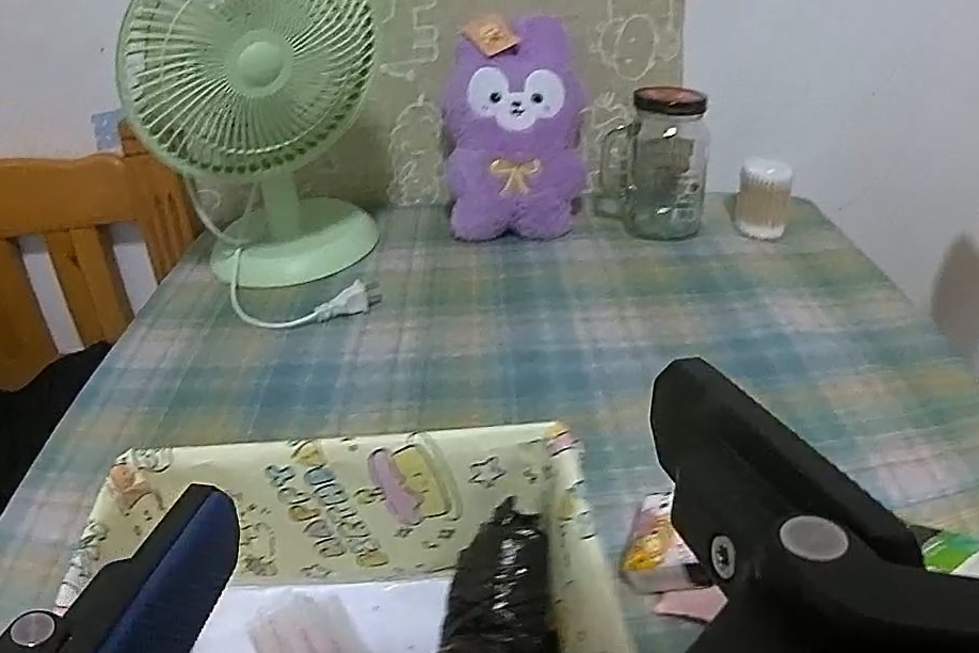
Prompt: Planning a pinch grasp on the purple plush: how wide is it?
Response: 127 millimetres

Prompt: Straight-line distance, the purple plush at [511, 109] to the yellow cartoon-print box at [375, 504]?
Response: 432 millimetres

Prompt: Compute the depth of the yellow cartoon-print box in camera coordinates.
Response: 266 millimetres

Prompt: Who's farther from the camera here, the purple plush or the green desk fan?
Response: The purple plush

